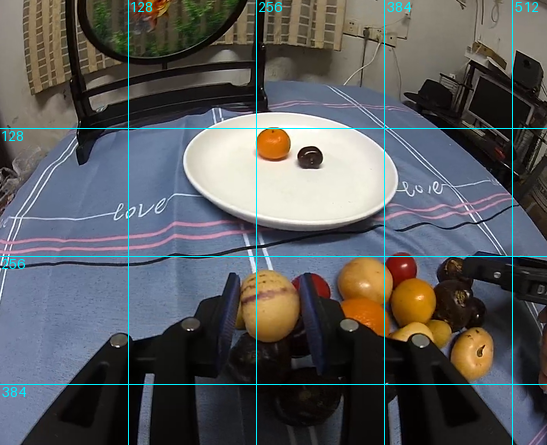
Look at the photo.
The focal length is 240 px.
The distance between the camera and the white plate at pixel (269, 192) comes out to 25.8 centimeters.
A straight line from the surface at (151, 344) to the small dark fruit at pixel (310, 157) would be 26.4 centimeters long.
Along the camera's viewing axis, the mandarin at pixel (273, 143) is 28.9 centimeters out.
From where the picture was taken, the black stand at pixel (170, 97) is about 36.8 centimeters away.
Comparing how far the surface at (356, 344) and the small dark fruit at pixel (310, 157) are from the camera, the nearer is the surface at (356, 344).
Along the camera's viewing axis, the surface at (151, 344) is 6.8 centimeters out.
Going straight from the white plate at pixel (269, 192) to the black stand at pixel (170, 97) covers 28.9 centimeters.
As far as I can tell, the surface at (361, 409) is 4.3 centimeters from the camera.
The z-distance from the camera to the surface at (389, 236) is 22.5 centimeters.
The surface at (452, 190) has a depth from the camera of 28.1 centimeters.
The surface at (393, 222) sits 24.1 centimeters from the camera.
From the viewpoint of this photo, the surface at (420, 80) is 106.1 centimeters away.
